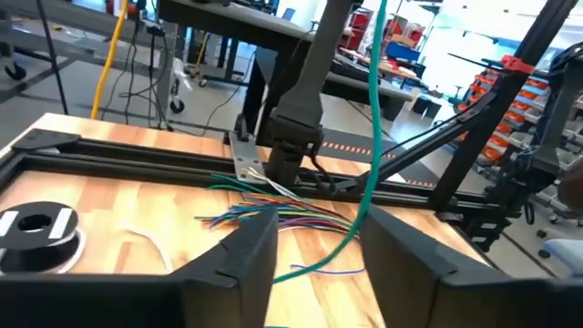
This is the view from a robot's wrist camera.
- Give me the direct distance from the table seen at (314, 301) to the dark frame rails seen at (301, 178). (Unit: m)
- ~0.247 m
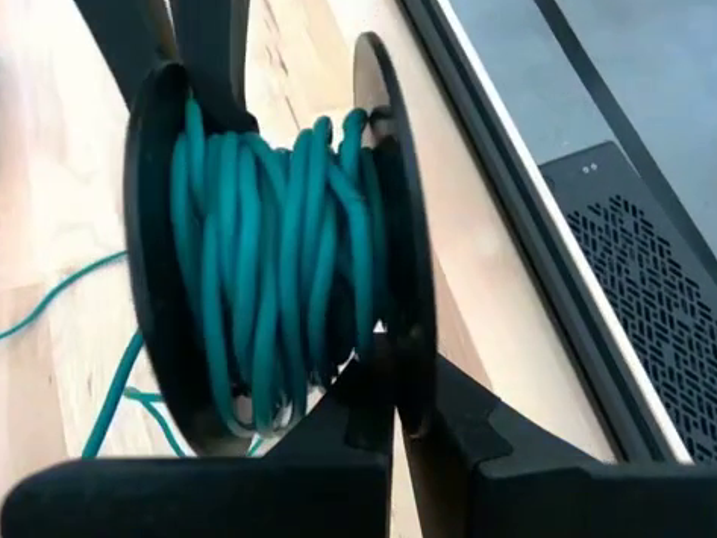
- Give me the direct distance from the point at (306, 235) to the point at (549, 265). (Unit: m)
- ~0.237 m
